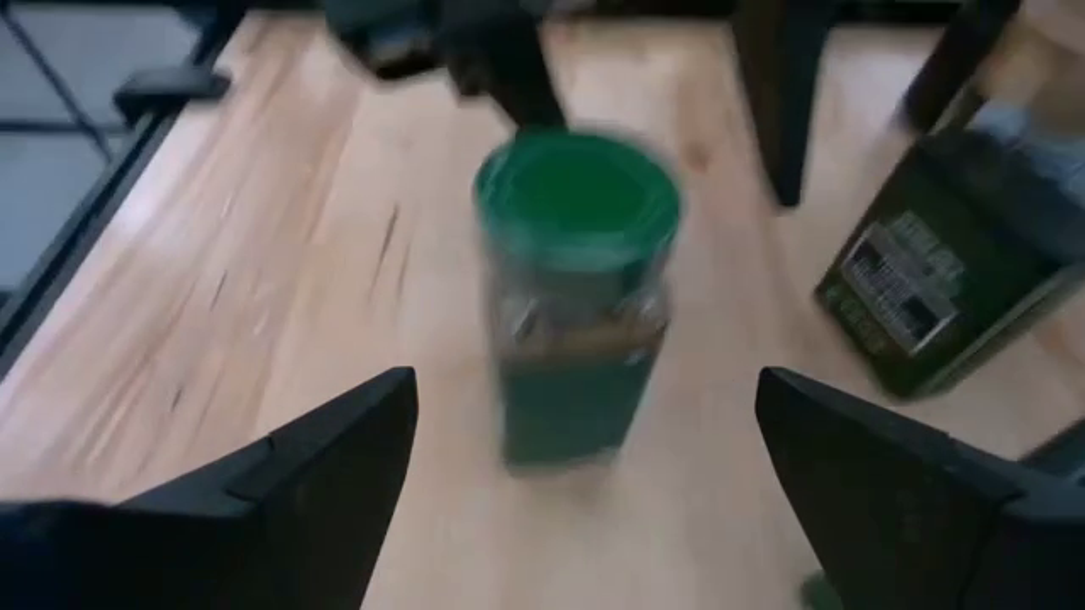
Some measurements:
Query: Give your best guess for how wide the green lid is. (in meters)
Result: roughly 0.043 metres
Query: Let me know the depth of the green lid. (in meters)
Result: roughly 0.121 metres
